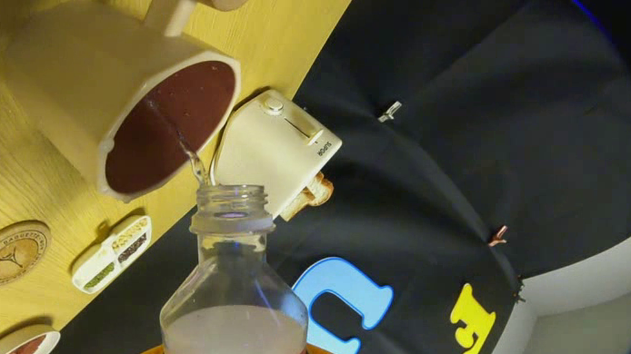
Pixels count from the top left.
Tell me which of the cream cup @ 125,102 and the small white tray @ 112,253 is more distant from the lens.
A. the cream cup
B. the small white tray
B
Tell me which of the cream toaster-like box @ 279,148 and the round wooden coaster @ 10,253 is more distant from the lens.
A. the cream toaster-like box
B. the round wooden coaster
A
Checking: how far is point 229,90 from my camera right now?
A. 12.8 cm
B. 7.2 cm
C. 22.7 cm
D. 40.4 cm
A
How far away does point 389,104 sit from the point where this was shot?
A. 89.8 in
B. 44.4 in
B
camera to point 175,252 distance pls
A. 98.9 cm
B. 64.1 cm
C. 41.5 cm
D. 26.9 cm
B
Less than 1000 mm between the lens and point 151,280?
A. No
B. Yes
B
